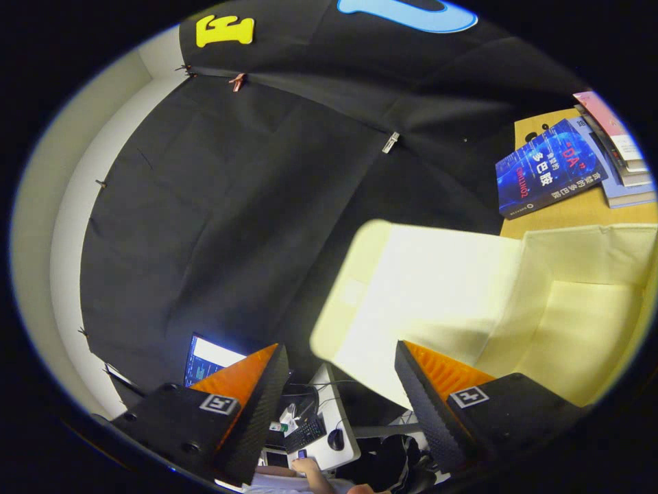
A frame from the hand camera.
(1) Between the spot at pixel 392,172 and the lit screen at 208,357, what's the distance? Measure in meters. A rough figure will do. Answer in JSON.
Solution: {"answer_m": 0.98}
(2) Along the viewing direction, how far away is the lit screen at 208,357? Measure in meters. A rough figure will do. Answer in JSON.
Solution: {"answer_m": 0.59}
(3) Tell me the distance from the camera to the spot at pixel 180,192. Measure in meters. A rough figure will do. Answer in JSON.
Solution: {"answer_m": 0.69}
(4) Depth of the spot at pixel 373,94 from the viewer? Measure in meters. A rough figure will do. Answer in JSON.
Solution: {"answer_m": 0.64}
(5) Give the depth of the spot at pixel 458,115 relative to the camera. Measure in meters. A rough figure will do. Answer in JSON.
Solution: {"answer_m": 0.57}
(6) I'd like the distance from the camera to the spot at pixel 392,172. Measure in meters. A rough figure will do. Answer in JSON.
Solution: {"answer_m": 0.76}
